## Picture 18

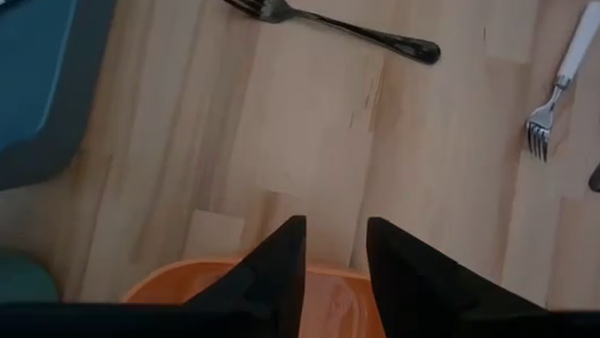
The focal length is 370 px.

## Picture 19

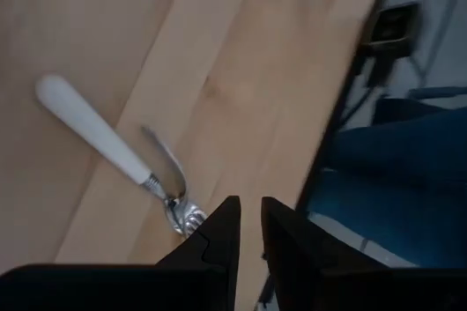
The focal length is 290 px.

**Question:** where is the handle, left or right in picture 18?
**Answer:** right

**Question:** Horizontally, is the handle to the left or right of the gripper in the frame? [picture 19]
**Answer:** left

